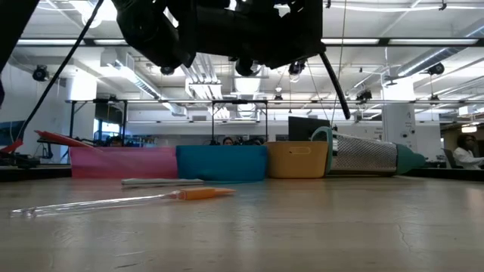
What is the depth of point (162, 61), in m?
0.340
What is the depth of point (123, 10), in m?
0.298
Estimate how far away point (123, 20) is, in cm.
29.6
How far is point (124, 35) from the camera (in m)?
0.294
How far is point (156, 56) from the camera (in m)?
0.323
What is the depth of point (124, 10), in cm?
29.8
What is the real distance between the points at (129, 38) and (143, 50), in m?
0.021
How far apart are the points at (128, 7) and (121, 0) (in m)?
0.030
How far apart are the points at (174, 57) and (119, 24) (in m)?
0.074
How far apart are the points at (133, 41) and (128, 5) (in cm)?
4.7
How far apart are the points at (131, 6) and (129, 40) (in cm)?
4.3
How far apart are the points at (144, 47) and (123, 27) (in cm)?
3.2
